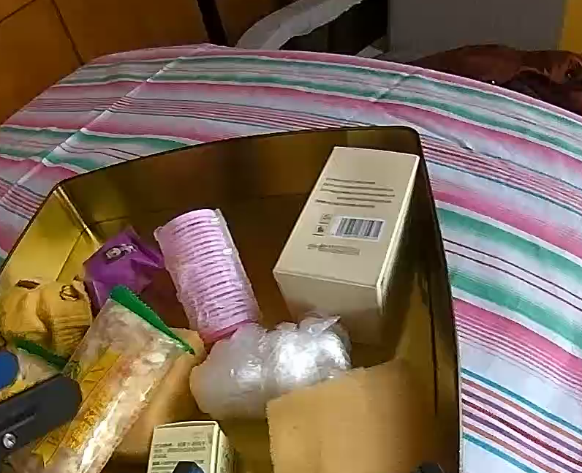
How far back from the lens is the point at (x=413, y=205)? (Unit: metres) 0.231
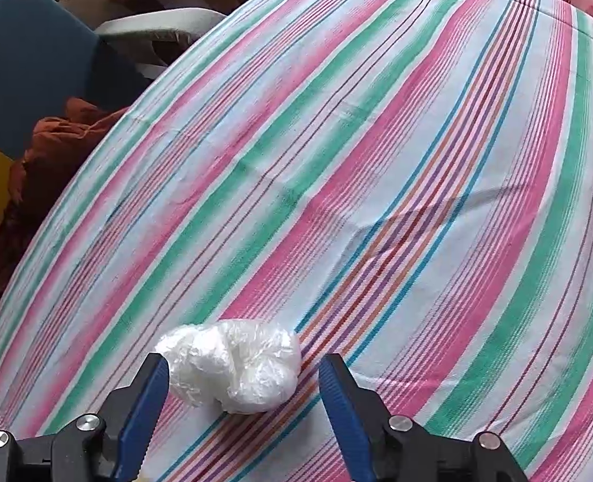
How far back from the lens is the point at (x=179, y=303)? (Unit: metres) 0.184
